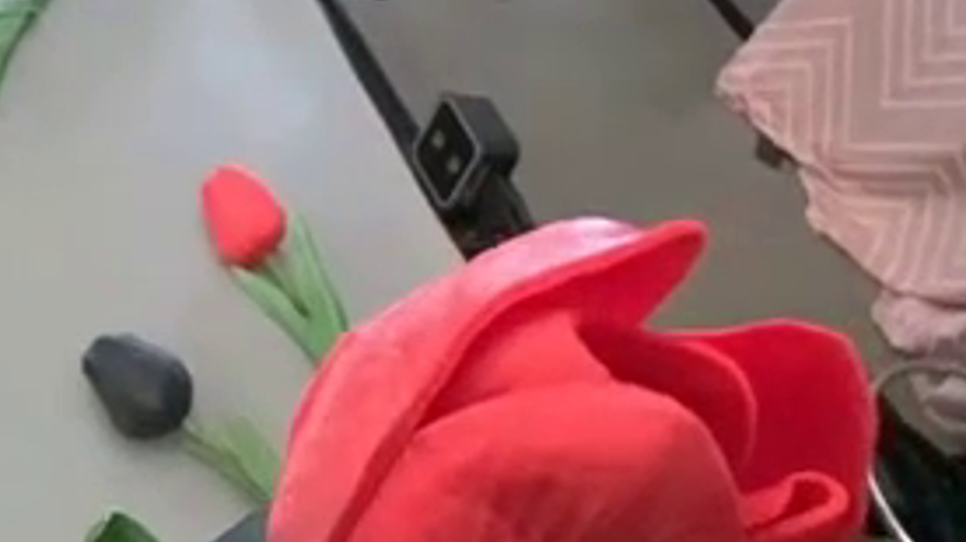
Q: Please give distance of the red tulip located at column 572, row 480 from the black tulip located at column 141, row 386.
A: ~36.5 centimeters
Q: Quick one: is the black tulip located at column 141, row 386 under 6.5 centimeters wide?
A: yes
Q: If you measured from the camera, would the black tulip located at column 141, row 386 or the red tulip located at column 572, row 480 be closer?
A: the red tulip
